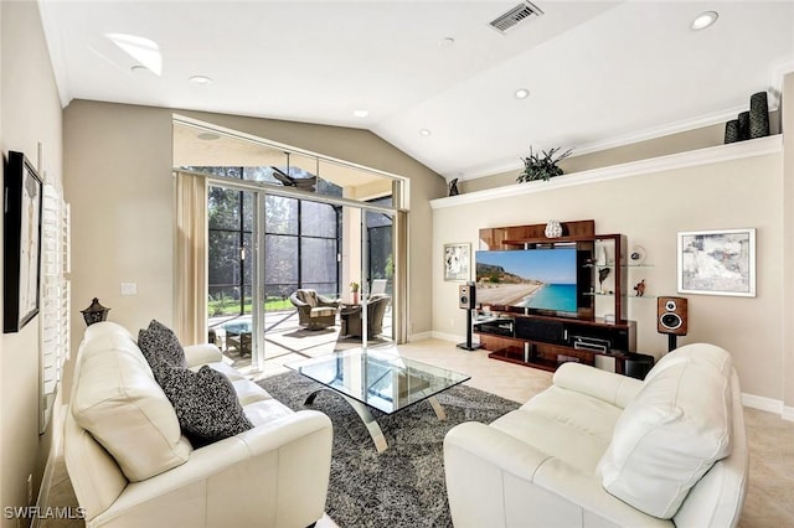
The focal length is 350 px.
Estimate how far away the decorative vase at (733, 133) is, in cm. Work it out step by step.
Endpoints: (732, 119), (731, 143)
True size ~ 23.2 cm
Size in the image = sqrt((732 - 731)**2 + (143 - 119)**2) = 24 px
Distance = focal length * true size / size in the image = 350 * 23.2 / 24 = 338.3 cm
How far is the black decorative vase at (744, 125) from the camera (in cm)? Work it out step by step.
Endpoints: (743, 111), (744, 140)
True size ~ 27.7 cm
Size in the image = sqrt((744 - 743)**2 + (140 - 111)**2) = 29 px
Distance = focal length * true size / size in the image = 350 * 27.7 / 29 = 334.3 cm
